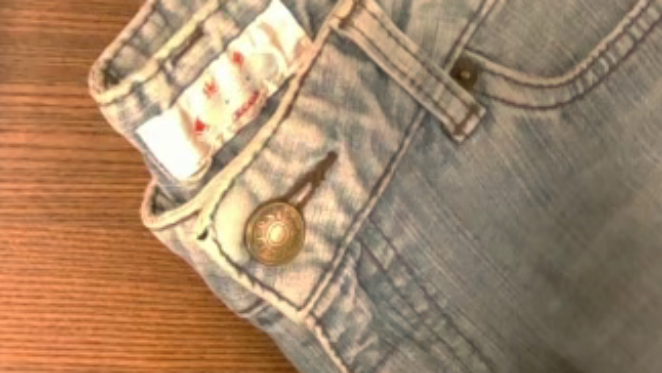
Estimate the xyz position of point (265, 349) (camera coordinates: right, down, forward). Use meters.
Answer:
(-0.021, 0.051, 0.207)

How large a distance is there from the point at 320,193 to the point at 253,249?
0.081ft

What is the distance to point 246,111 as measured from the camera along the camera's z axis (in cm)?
17.6

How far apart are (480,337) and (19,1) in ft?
0.56

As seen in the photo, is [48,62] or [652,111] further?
[652,111]

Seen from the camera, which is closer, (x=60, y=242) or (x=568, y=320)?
(x=60, y=242)

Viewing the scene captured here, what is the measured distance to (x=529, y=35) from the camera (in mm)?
208

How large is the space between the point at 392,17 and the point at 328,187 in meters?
0.05

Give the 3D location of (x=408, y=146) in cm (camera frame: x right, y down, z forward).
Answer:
(2.3, -1.2, 19.8)

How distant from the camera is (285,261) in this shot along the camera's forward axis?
0.18 meters

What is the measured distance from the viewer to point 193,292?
0.20 m

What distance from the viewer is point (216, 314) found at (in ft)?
0.66

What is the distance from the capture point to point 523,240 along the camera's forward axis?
0.22 m

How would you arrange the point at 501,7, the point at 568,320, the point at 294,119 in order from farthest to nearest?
the point at 568,320 → the point at 501,7 → the point at 294,119

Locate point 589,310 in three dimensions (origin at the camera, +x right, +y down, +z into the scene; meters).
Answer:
(0.086, 0.041, 0.227)

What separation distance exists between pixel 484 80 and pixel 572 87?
0.103 ft

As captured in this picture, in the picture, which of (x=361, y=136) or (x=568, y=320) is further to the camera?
(x=568, y=320)

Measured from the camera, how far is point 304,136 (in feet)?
0.60

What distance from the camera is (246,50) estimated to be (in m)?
0.17

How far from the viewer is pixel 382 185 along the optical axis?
195 mm

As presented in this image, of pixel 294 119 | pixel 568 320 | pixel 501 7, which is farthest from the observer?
pixel 568 320

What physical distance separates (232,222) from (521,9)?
4.32 inches

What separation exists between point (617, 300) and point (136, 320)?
0.16m
